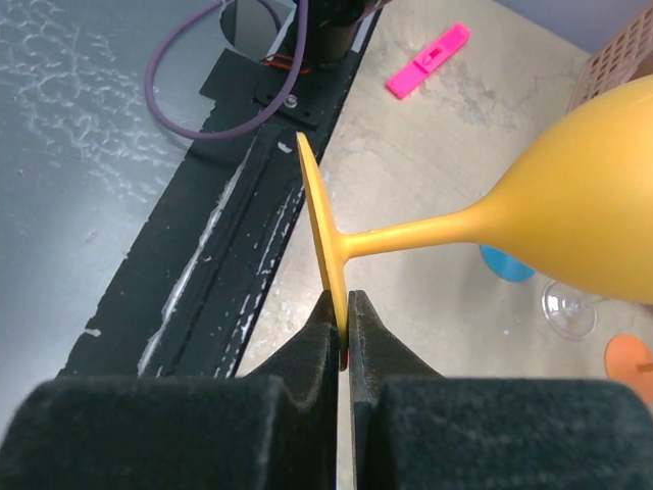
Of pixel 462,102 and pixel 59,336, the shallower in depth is pixel 59,336.
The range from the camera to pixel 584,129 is 5.1 in.
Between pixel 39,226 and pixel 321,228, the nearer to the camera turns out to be pixel 321,228.
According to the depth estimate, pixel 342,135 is 18.4 in from the camera.
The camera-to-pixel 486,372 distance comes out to 16.0 in.
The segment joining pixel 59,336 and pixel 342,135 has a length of 12.2 in.
